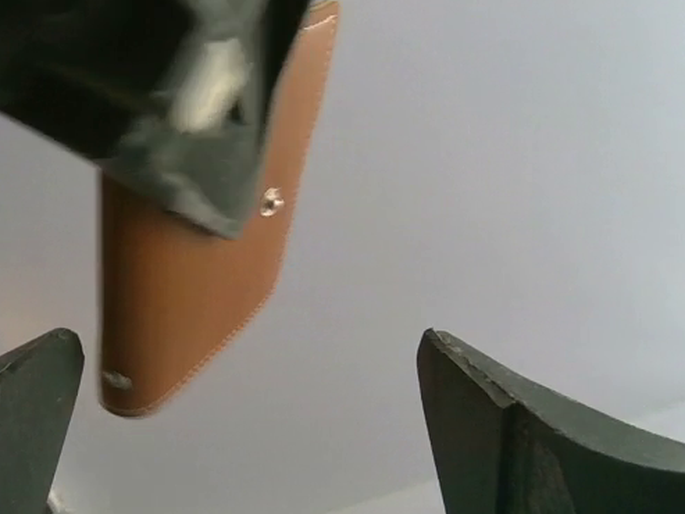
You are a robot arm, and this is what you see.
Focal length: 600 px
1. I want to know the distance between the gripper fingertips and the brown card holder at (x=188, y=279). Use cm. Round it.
Looks like 2 centimetres.
